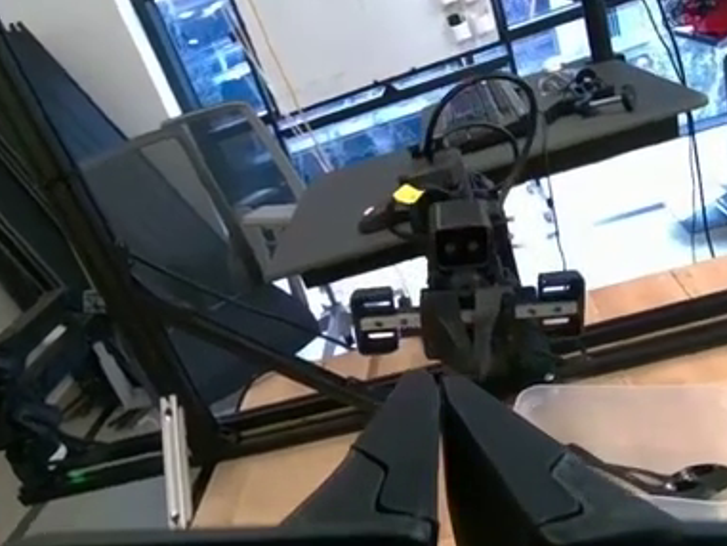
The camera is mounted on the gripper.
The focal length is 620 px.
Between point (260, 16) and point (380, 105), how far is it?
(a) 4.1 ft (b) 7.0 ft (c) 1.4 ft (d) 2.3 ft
(d)
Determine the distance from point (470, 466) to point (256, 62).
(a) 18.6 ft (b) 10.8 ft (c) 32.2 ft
(b)
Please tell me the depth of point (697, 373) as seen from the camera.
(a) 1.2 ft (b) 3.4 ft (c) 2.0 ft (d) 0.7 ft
(c)
